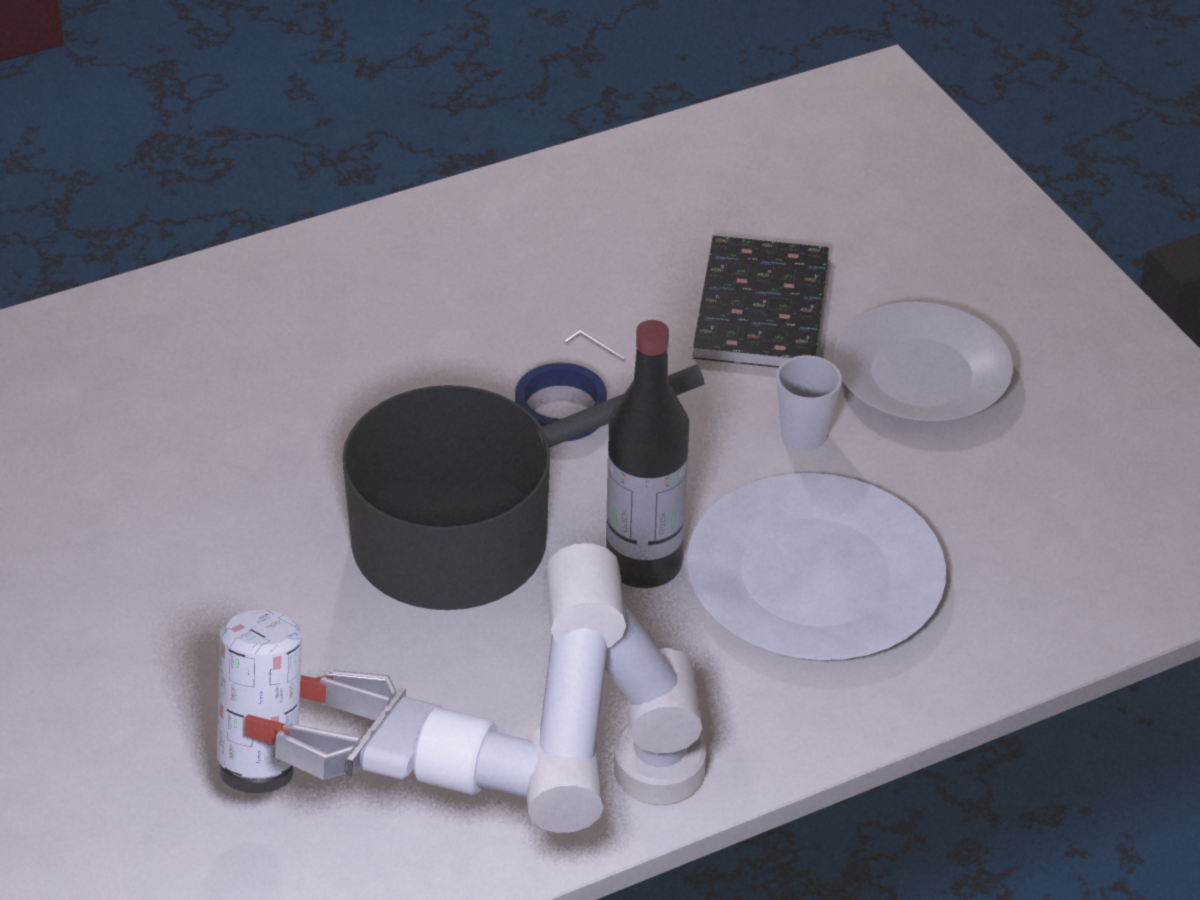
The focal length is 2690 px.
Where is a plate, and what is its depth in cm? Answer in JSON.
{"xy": [923, 361], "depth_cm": 286.5}
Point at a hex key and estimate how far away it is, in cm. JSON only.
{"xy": [596, 342], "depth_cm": 288.0}
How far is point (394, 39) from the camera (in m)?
4.351
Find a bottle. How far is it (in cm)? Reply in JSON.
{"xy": [648, 468], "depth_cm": 251.2}
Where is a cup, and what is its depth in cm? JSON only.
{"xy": [806, 400], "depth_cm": 270.7}
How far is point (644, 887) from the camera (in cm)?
313.5
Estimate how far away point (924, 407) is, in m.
2.811
